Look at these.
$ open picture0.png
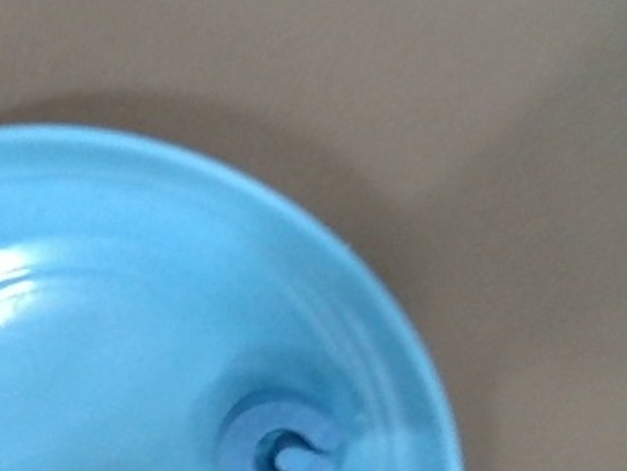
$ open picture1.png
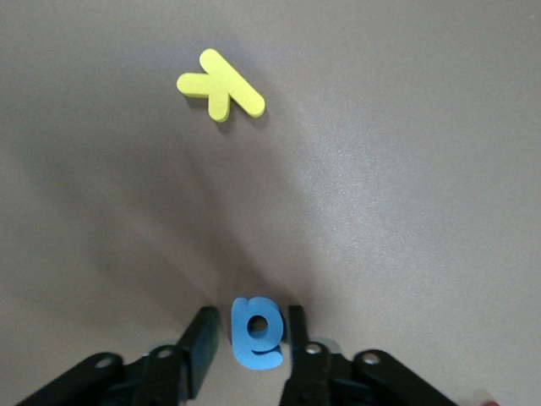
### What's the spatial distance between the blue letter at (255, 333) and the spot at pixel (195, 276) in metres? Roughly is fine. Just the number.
0.04

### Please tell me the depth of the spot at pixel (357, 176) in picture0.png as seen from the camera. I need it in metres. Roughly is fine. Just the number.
0.20

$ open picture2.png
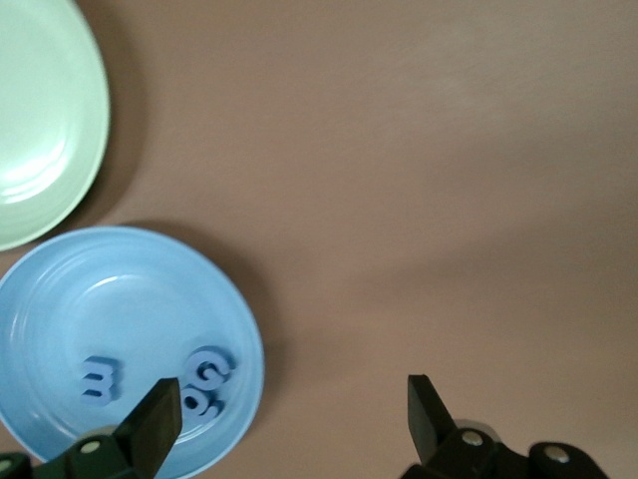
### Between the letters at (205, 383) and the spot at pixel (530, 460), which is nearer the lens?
spot at pixel (530, 460)

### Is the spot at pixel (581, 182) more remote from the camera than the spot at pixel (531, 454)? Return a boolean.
true

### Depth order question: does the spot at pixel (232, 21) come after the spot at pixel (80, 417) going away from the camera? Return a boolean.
false

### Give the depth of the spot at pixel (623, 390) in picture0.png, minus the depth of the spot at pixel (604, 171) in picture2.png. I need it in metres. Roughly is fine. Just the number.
-0.06

